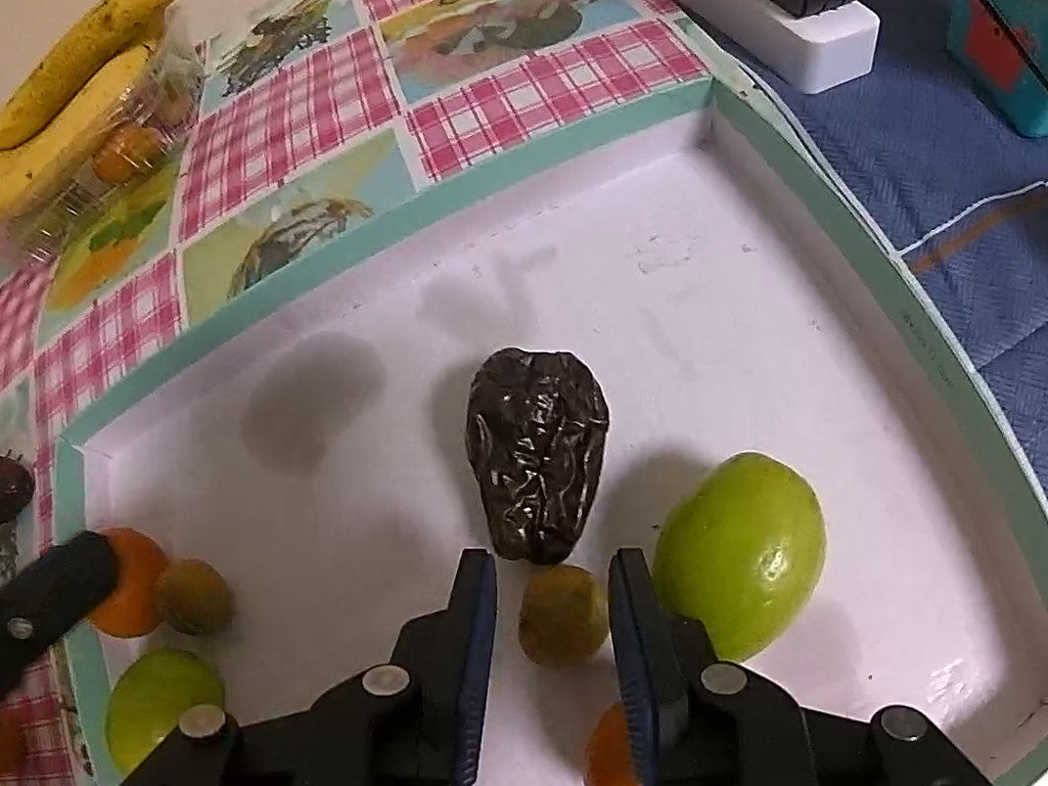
If the green fruit at (742, 551) were knocked straight sideways toward the closer of the photo's left and right edges, which edge would it head for, left or right? right
If the picture were rotated 90 degrees to the left, would the wrinkled dark fruit at (535, 405) sit below or above the green fruit at (742, 551)? below
Sorting the orange at (611, 781) and the green fruit at (742, 551) by pixel row counted from the top, smallest first, which ends up first in the list: the orange at (611, 781) or the green fruit at (742, 551)? the green fruit
